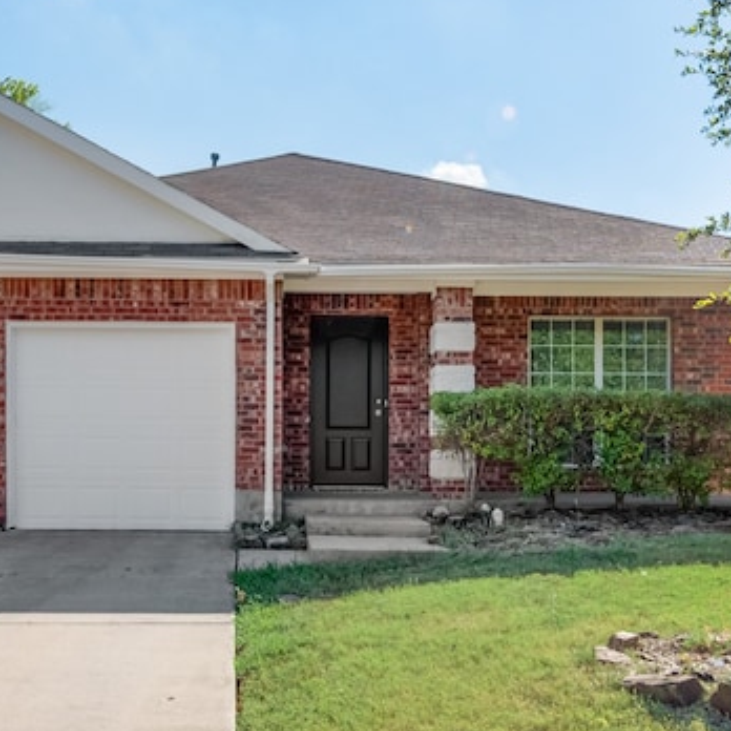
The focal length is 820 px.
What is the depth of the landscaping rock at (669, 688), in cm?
393.6
